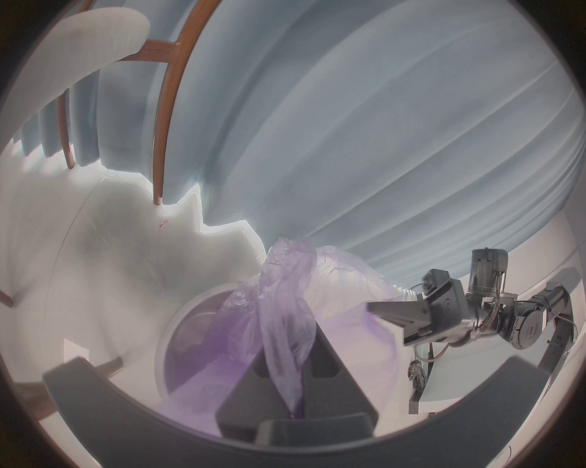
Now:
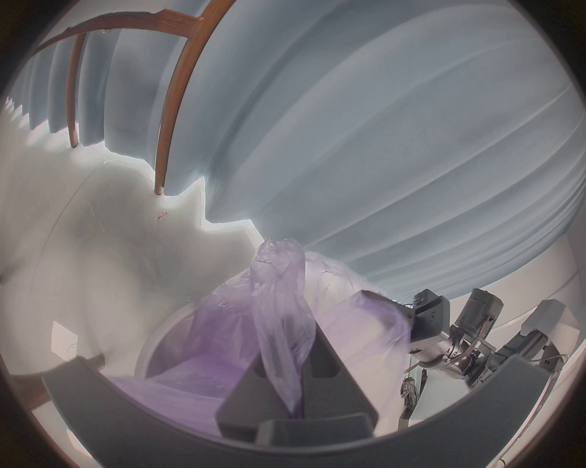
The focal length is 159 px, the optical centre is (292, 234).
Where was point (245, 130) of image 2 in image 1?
[232, 137]
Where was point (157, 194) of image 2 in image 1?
[156, 204]
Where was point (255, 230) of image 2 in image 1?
[250, 229]
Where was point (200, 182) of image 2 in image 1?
[195, 189]
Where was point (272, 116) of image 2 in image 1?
[254, 124]
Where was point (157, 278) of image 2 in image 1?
[164, 282]
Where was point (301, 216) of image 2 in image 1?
[293, 212]
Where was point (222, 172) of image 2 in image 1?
[215, 178]
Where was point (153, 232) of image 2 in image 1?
[156, 240]
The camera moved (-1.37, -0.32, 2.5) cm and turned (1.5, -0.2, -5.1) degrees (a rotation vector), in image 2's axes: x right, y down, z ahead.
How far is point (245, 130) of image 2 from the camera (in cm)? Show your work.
Same point in image 1: (232, 137)
Lens distortion: too large to triangulate
Estimated depth ≈ 25.9 cm
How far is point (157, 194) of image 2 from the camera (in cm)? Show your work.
Same point in image 1: (156, 204)
Lens distortion: too large to triangulate
Estimated depth ≈ 33.3 cm
